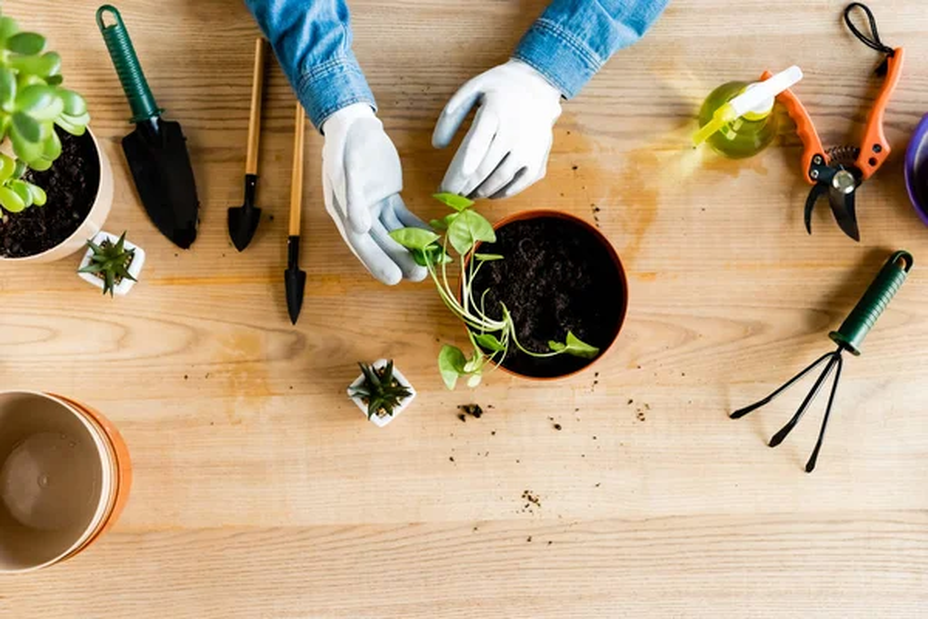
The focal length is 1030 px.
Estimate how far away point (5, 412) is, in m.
0.959
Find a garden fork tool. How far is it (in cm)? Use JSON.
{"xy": [845, 344], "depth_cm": 99.1}
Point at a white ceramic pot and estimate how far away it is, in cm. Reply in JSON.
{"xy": [396, 410], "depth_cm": 101.0}
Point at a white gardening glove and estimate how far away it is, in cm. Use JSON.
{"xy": [367, 192], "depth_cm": 99.2}
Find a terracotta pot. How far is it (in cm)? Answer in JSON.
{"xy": [617, 282], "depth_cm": 97.5}
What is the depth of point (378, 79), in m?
1.045
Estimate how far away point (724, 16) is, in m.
1.045
